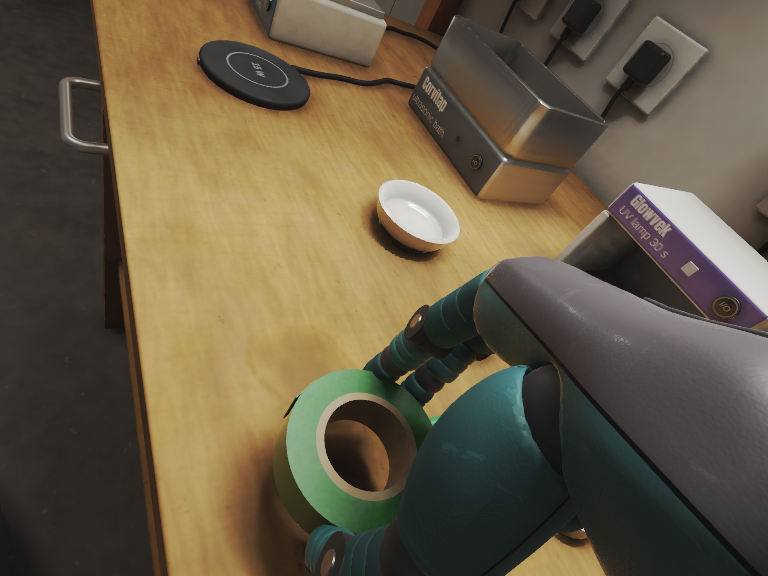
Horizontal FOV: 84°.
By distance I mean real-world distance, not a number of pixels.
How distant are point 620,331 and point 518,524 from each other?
1.51 inches

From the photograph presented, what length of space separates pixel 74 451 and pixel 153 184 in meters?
0.819

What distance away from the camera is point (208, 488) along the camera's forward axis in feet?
0.554

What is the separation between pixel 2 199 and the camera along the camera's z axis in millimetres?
1091

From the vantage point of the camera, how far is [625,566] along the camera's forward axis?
57 millimetres

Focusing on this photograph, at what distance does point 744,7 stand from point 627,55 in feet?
0.386

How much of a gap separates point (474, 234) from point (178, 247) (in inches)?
9.68

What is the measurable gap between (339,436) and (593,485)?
16.0cm

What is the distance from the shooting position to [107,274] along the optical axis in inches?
34.23

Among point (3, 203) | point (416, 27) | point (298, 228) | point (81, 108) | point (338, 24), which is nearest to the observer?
point (298, 228)

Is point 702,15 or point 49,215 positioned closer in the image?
point 702,15

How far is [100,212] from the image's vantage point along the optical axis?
1193 millimetres

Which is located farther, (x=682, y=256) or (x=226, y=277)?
(x=682, y=256)

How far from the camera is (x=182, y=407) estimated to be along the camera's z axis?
0.184 metres

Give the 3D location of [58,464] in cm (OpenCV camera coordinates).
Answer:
(-60.7, 32.9, 80.1)

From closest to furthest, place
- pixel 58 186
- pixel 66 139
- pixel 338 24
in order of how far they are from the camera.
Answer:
1. pixel 66 139
2. pixel 338 24
3. pixel 58 186

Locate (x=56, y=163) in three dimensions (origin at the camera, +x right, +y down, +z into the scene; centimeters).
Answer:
(-94.2, -35.8, 123.5)

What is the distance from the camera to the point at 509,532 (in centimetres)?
7.7

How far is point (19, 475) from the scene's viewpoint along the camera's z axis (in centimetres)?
76.7

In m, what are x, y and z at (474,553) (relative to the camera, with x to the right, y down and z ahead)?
(0.017, 0.049, 0.080)

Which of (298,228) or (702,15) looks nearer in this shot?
(298,228)

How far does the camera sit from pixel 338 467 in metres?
0.197

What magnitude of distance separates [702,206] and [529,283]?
36.7cm
